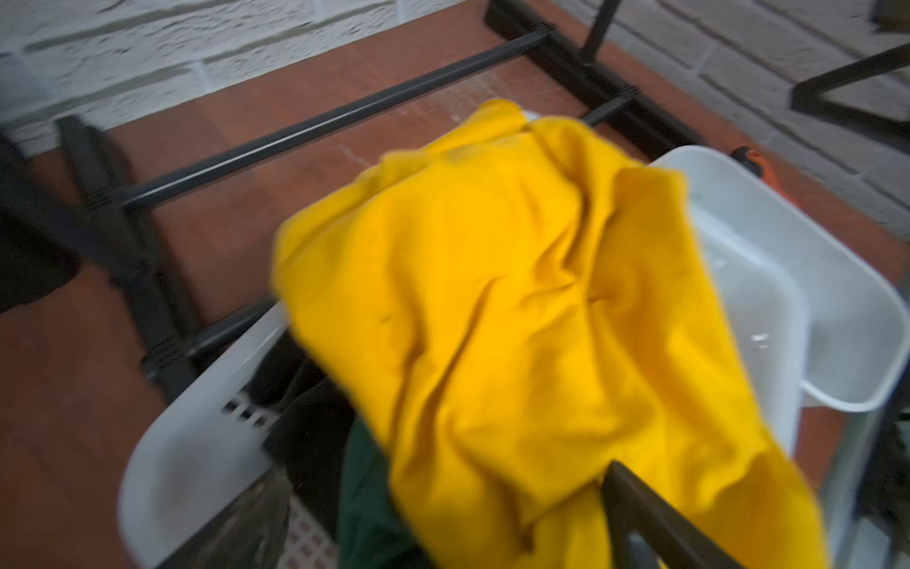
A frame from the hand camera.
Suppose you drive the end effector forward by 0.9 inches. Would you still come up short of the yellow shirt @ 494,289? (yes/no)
Yes

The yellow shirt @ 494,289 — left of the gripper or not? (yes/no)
No

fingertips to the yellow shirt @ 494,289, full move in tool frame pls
0.7 inches to the right, 1.2 inches up, 2.2 inches forward

